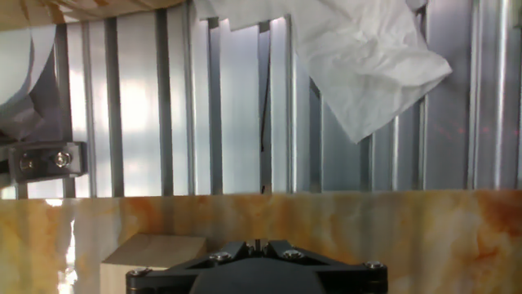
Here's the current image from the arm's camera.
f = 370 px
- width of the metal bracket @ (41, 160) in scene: 0.028 metres
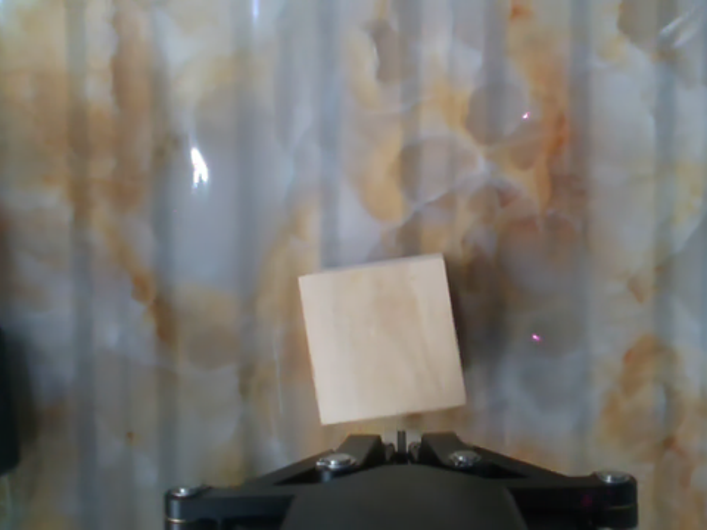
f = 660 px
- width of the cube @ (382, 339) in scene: 0.058 metres
